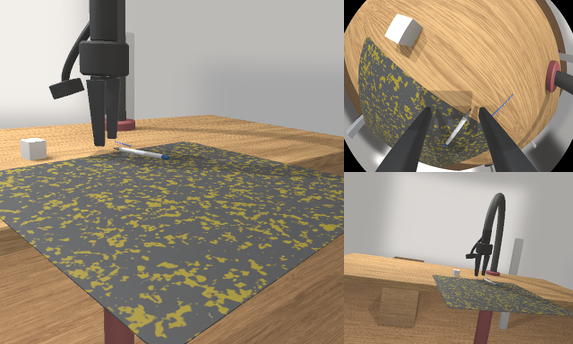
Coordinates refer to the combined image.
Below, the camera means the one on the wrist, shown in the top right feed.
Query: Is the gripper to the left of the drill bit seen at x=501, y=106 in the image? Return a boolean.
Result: True
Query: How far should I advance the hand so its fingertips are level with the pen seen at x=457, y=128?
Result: The pen seen at x=457, y=128 is 0.011 m ahead.
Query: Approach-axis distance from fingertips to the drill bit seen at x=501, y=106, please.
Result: Still 0.019 m.
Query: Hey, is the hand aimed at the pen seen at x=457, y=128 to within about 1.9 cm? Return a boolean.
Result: False
